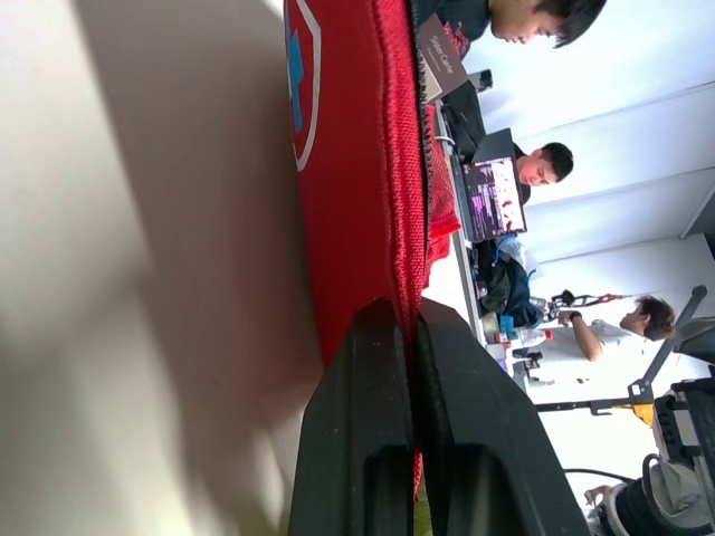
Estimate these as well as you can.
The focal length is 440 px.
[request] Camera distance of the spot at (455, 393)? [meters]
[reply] Estimated at 0.06 m.
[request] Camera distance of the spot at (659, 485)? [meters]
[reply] Estimated at 0.30 m.
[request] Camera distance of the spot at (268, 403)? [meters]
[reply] Estimated at 0.12 m.
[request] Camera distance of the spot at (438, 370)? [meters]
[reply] Estimated at 0.07 m.
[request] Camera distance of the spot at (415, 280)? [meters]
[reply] Estimated at 0.08 m.
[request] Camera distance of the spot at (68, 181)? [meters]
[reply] Estimated at 0.09 m.
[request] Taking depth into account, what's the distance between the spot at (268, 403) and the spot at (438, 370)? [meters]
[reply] The distance is about 0.07 m.
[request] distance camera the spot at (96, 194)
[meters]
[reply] Depth: 0.09 m.
